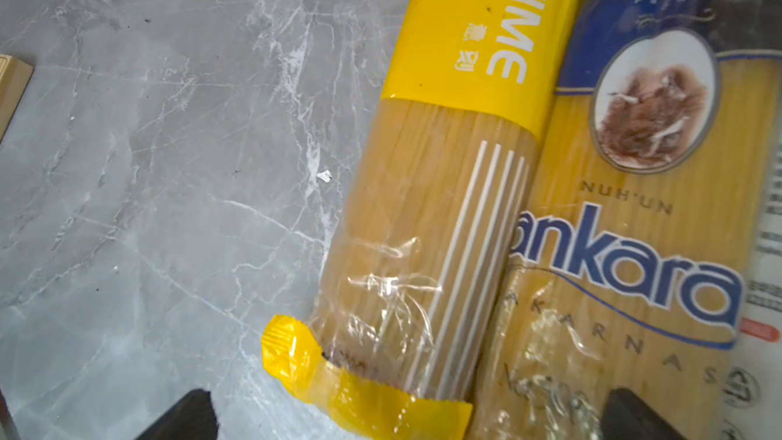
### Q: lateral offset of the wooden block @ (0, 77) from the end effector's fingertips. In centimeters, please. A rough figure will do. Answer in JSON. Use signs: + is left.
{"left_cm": 27}

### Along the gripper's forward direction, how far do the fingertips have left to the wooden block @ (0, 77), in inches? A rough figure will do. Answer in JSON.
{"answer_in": 8}

